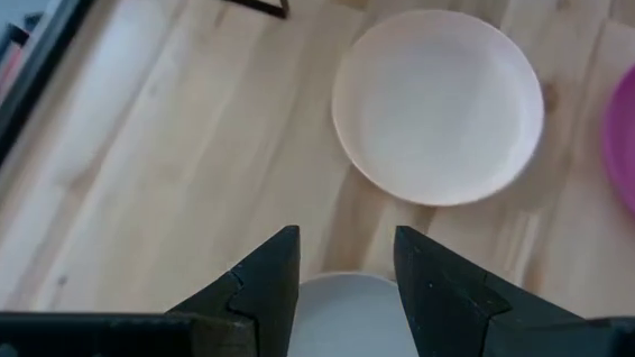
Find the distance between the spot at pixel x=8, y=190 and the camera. roughly 35.4 cm
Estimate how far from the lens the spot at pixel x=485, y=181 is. roughly 32.5 cm
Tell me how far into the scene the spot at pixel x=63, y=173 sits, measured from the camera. roughly 35.5 cm
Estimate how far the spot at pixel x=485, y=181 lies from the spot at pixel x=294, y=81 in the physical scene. roughly 20.3 cm
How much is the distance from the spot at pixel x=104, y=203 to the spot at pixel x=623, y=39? roughly 52.7 cm
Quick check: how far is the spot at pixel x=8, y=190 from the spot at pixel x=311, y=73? roughly 32.0 cm
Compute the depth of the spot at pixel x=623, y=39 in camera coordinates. roughly 34.9 cm
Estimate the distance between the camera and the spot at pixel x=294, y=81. roughly 36.0 cm
